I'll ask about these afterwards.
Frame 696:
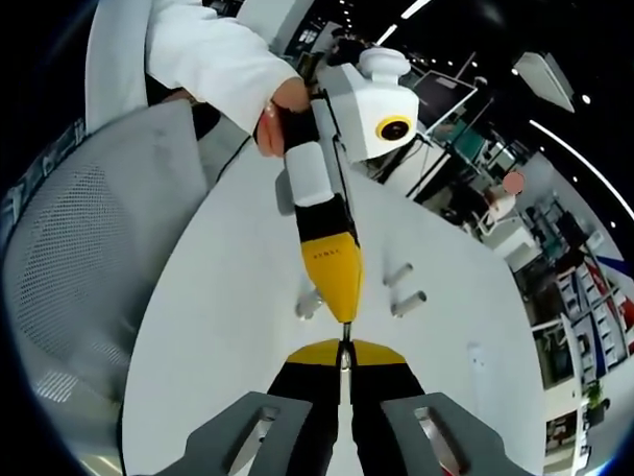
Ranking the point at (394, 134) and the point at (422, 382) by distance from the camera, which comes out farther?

The point at (422, 382)

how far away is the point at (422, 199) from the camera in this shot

211.4 centimeters

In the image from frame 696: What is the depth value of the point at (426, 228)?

56.7 centimeters

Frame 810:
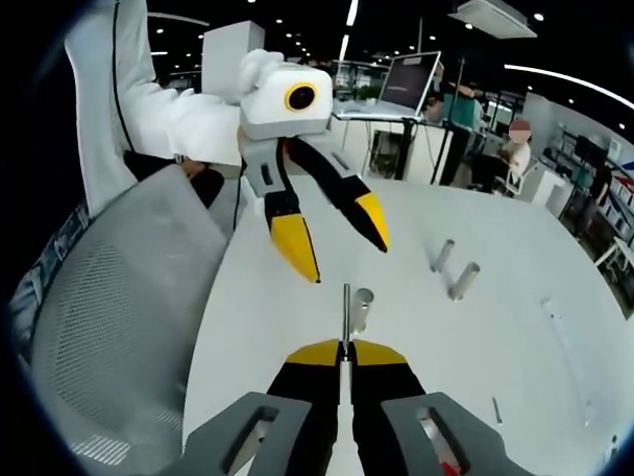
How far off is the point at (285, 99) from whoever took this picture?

14.6 centimeters

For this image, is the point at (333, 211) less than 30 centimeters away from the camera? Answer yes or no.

No

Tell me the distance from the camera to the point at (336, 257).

34.0 centimeters

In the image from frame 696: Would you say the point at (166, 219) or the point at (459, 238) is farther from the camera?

The point at (459, 238)

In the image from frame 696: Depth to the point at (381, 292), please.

35.8 centimeters

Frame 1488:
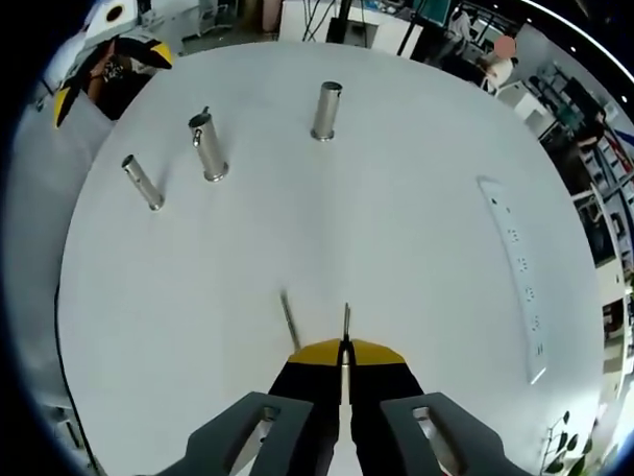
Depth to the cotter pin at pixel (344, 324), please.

15.4 centimeters

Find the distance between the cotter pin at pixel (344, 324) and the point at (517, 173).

43.7 centimeters

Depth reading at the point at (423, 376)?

14.0 centimeters

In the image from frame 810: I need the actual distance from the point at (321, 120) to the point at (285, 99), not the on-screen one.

4.4 centimeters

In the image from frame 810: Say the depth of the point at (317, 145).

19.1 centimeters

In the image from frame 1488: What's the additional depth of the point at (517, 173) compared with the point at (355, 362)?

20.1 centimeters

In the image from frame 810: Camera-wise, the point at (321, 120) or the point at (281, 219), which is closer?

The point at (281, 219)

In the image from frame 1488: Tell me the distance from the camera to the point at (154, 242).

16.0 centimeters

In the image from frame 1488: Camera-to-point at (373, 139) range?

23.6 centimeters

